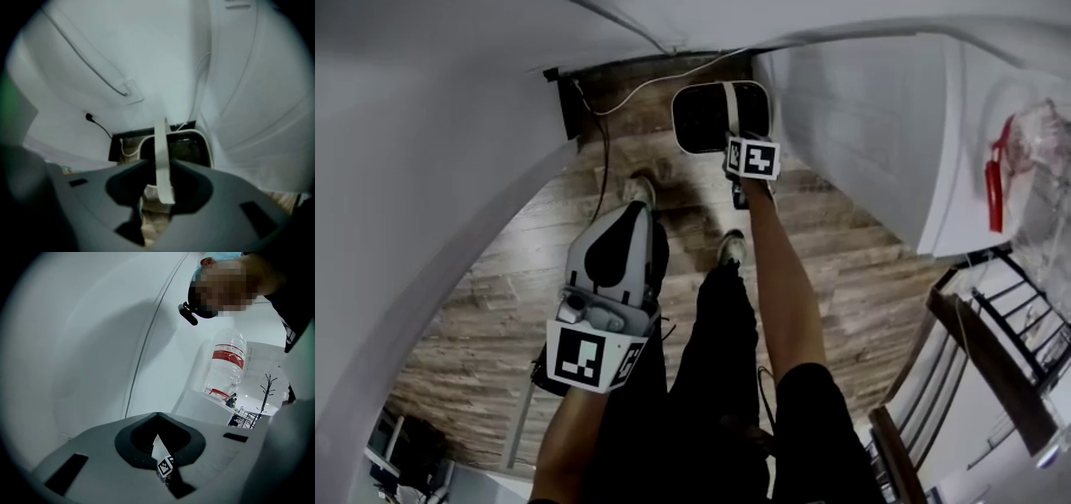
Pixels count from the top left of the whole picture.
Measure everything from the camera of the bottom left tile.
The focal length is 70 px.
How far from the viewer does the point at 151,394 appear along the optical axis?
31.5 centimetres

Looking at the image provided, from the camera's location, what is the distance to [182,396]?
1.451 ft

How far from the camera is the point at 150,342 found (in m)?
0.246

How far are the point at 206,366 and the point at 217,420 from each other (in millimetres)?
363

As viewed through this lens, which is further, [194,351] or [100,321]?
[194,351]

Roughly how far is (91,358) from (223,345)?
62.2cm

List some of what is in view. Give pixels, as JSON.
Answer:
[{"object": "water bottle", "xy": [226, 363]}]

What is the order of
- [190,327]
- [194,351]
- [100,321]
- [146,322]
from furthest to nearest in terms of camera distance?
1. [194,351]
2. [190,327]
3. [146,322]
4. [100,321]

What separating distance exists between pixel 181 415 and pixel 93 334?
1.775ft

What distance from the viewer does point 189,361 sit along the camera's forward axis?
380 millimetres

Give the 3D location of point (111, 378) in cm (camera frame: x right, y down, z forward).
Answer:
(-14.8, 0.2, 21.4)

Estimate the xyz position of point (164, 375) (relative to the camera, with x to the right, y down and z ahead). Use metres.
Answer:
(0.029, -0.008, 0.320)

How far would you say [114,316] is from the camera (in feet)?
0.536

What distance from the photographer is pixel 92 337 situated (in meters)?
0.152

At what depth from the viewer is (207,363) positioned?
1.547 ft

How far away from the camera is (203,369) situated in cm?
48.0

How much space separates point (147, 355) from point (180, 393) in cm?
29.5

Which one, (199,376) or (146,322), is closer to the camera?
(146,322)
